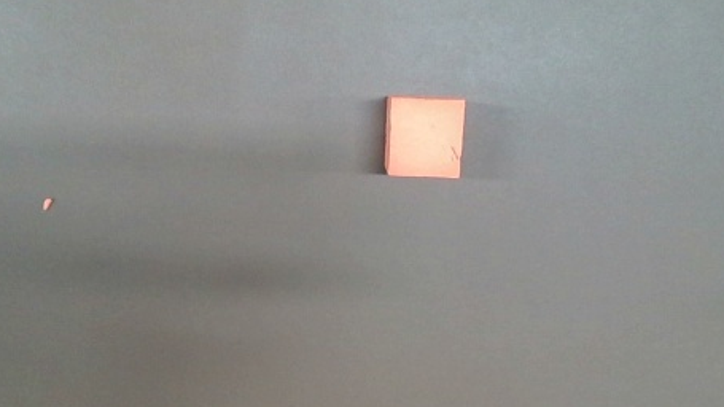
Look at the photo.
Set the gripper width for the orange block located at column 424, row 139: how wide is it? In mm, please.

about 62 mm

What's nearer the camera in this picture, the orange block located at column 424, row 139 or the tiny orange crumb located at column 48, row 205?

the orange block

